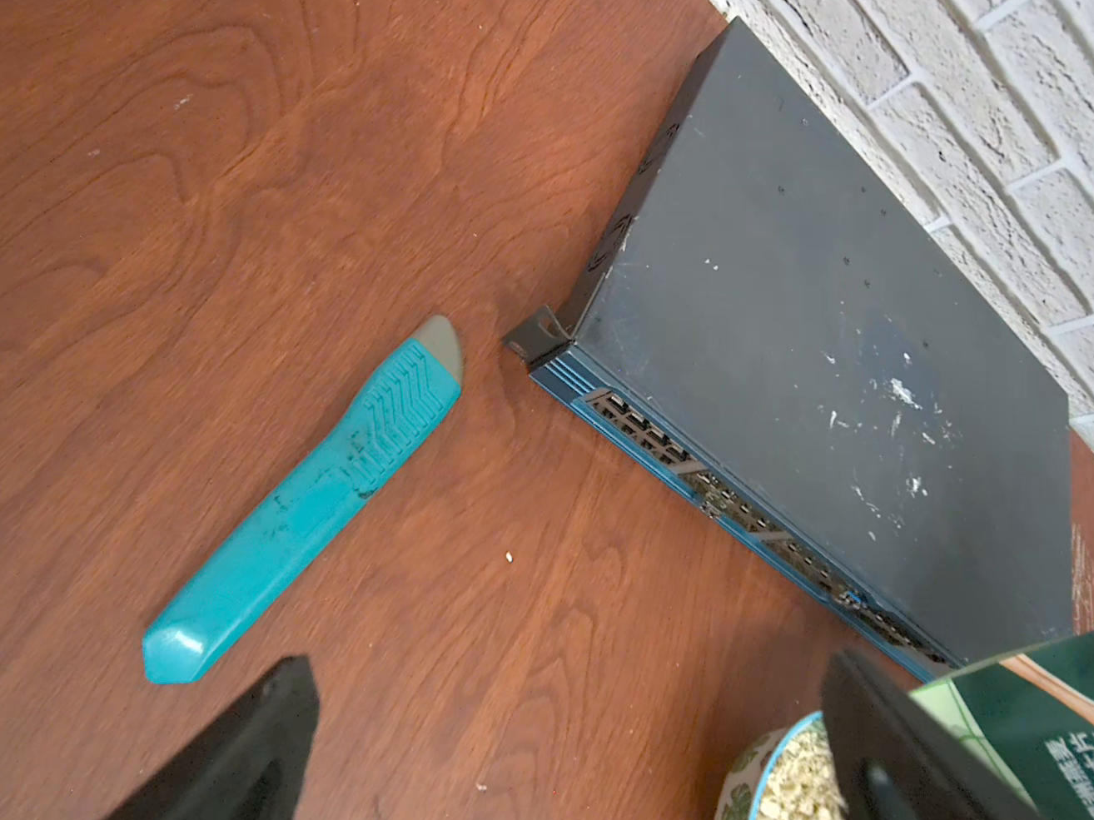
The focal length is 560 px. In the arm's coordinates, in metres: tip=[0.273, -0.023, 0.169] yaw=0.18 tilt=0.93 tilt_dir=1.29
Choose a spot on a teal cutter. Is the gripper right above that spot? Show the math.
Teal cutter: at (405, 398)
Going straight down, the gripper lands at: (371, 606)
Offset right in the image: about 0.003 m
Offset up in the image: about 0.078 m
Image right, in the arm's axes = (cos(yaw), sin(yaw)) = (cos(0.18), sin(0.18)) = (0.984, 0.179)
Image up, in the arm's axes = (-sin(yaw), cos(yaw)) = (-0.179, 0.984)
Move = offset right * image right + offset up * image up = 0.003 * (0.984, 0.179) + 0.078 * (-0.179, 0.984) = (-0.011, 0.077) m
Goal = tip + move = (0.273, -0.023) + (-0.011, 0.077) = (0.262, 0.054) m
Length of the move = sqrt((-0.011)^2 + 0.077^2) = 0.078 m
Lined up (within 0.02 m)? 0.078 >= 0.02, so no
